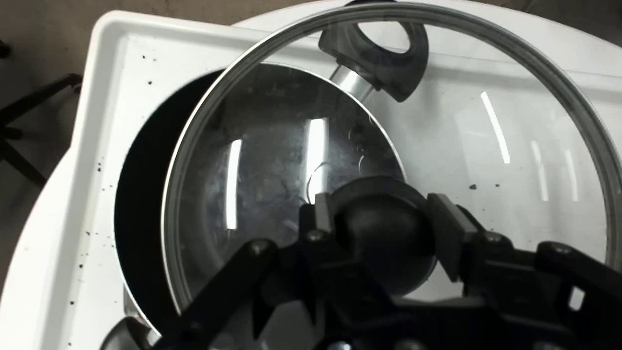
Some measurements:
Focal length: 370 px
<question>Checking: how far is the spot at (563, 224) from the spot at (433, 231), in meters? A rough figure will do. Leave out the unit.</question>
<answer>0.24</answer>
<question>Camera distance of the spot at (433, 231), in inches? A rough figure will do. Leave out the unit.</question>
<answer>6</answer>
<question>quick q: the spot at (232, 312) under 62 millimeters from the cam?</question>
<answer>no</answer>
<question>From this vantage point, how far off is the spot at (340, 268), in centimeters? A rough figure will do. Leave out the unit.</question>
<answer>10</answer>
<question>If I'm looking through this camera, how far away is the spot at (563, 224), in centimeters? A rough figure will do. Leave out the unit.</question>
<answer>33</answer>
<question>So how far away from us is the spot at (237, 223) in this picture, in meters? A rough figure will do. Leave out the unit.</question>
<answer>0.22</answer>
